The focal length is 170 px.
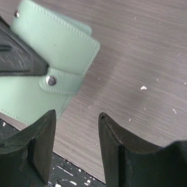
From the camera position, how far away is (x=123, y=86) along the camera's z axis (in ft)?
1.042

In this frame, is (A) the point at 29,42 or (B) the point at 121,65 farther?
(B) the point at 121,65

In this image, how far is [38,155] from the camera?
85 mm

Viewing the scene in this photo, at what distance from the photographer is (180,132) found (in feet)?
0.972

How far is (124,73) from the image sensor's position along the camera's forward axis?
31.9cm

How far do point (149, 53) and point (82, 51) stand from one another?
0.196 meters

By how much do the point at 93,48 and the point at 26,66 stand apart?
62 mm

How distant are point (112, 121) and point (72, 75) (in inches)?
2.49

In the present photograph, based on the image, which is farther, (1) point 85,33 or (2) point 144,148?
(1) point 85,33

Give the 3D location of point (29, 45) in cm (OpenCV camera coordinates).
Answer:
(-5.6, -4.2, 14.5)

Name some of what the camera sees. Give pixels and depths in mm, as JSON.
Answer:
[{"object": "card holder", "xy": [66, 44], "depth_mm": 150}]

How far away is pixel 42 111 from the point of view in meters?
0.162

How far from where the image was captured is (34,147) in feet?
0.251

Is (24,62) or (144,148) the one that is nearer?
(144,148)

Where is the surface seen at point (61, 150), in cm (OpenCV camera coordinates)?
(-6.4, 11.5, 33.4)

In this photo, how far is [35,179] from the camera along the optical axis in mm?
79

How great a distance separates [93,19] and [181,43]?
0.546ft

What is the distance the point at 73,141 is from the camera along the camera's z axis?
0.330 meters
